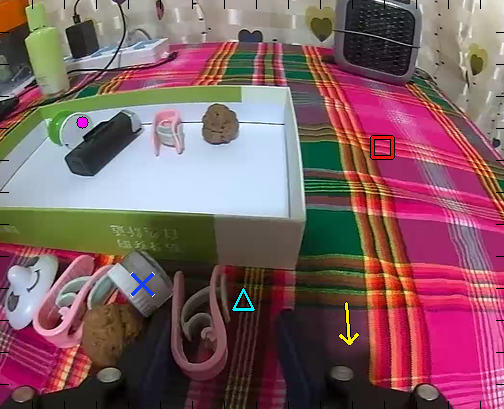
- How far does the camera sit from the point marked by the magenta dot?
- ~215mm
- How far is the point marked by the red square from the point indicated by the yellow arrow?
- ~171mm
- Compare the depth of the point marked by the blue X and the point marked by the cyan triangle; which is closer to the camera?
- The point marked by the blue X
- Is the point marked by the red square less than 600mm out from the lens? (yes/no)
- Yes
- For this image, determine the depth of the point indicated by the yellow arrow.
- ~115mm
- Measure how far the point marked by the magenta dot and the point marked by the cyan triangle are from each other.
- ~198mm
